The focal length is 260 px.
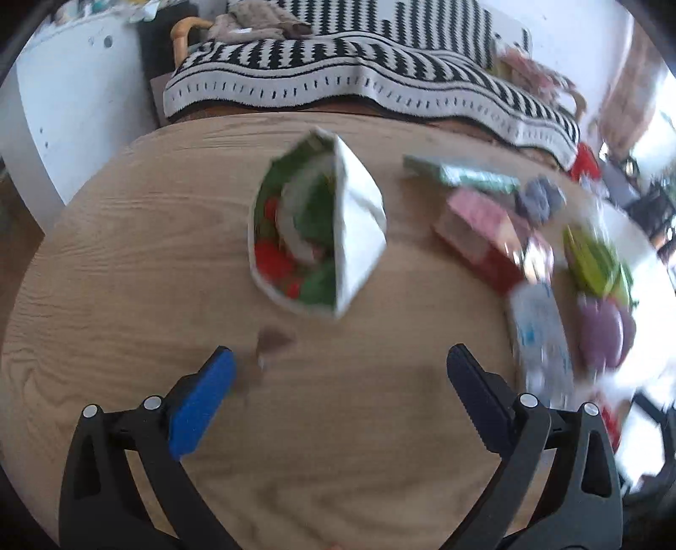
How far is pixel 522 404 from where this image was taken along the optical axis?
0.059m

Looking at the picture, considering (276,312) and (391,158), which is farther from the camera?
(391,158)

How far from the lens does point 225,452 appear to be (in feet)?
0.293

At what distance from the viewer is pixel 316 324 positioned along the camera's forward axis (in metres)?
0.131

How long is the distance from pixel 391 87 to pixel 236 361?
31.88 inches

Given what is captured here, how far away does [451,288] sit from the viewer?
15.0 cm

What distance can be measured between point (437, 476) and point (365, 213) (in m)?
0.131

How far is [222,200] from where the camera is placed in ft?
0.582

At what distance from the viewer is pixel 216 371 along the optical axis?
91 mm

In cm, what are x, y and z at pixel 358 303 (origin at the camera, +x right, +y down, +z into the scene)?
(1.1, 1.6, 13.9)

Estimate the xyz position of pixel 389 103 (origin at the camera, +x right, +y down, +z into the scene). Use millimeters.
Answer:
(155, -522, 662)

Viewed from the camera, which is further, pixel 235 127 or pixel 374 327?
pixel 235 127

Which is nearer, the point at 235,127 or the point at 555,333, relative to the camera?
the point at 555,333

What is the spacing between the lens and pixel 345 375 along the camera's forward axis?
0.383ft

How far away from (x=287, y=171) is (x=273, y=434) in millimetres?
129

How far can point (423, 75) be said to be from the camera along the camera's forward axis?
0.593 m

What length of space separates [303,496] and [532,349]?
0.137 metres
